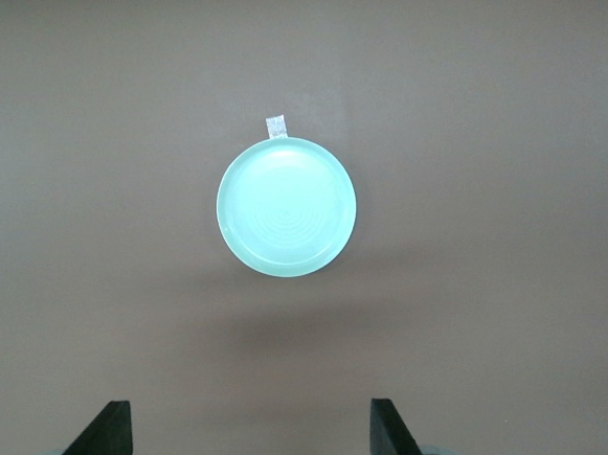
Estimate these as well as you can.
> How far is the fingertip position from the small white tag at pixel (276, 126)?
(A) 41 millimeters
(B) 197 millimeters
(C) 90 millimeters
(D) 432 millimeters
D
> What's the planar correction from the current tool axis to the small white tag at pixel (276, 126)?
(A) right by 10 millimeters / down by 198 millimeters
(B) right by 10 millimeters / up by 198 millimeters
B
